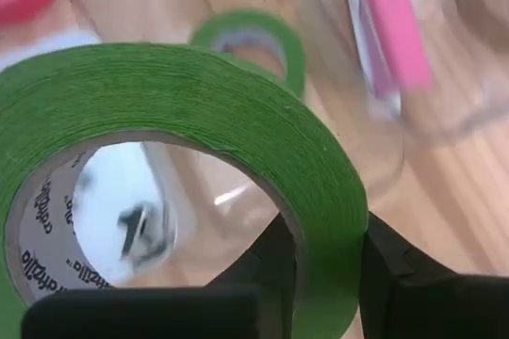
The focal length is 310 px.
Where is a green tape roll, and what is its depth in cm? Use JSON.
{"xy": [245, 26], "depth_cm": 30.5}
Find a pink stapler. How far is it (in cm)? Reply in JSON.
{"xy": [396, 69], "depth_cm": 25.5}
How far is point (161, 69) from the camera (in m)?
0.068
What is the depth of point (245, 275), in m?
0.062
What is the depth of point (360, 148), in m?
0.310
